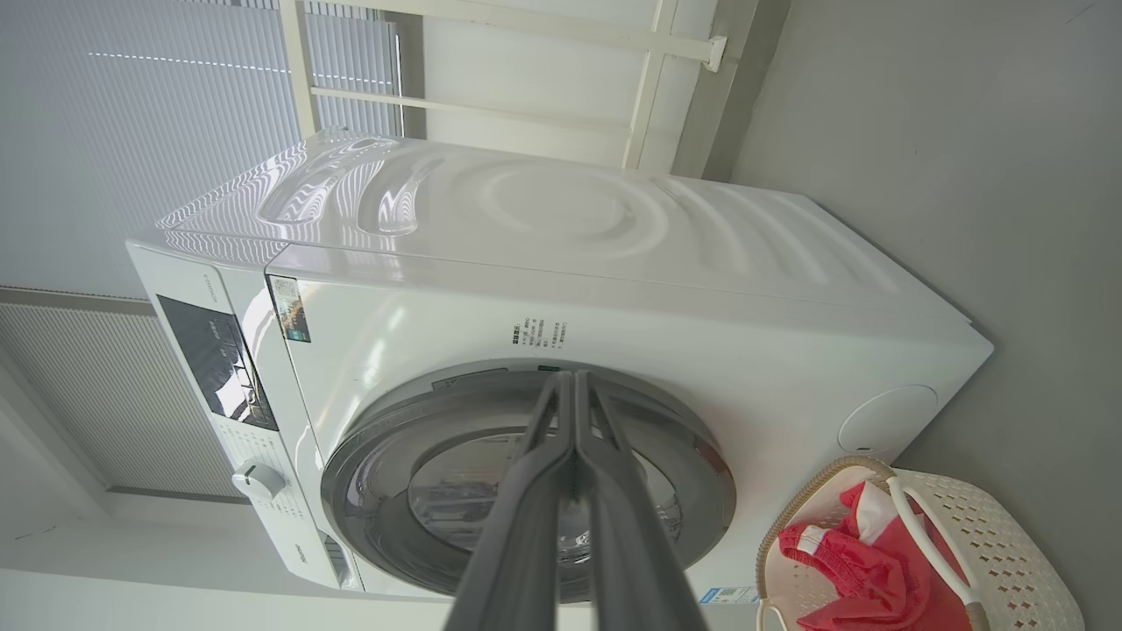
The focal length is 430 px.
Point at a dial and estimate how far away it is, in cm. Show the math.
Location: (256, 481)
Edges: (240, 466), (276, 495)
Span in pixels = sqrt((276 - 240)**2 + (495 - 466)**2) = 46 px
Real span ~ 5.5 cm
Depth = focal length * real span / span in pixels = 430 * 5.5 / 46 = 51.4 cm
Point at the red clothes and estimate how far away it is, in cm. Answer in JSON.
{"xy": [855, 570], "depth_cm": 45.3}
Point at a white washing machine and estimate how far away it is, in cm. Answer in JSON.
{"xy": [613, 288], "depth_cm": 41.3}
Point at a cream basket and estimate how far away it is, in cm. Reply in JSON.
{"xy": [998, 561], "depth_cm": 32.7}
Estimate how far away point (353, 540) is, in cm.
54.0
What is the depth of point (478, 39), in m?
1.140
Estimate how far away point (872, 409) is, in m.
0.465
